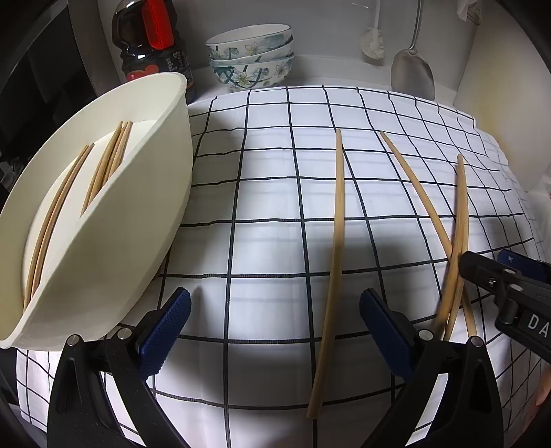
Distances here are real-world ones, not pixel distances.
Input: Tell me how far it is between point (228, 357) and point (132, 114).
Output: About 27.7 cm.
Input: Tell me how far it is between point (344, 358) and point (275, 97).
Output: About 26.1 cm.
Input: Tell me how far it is between point (267, 376) and point (142, 108).
Output: About 28.4 cm.
Input: Quick one: depth of point (344, 358)?
Output: About 9.7 cm.
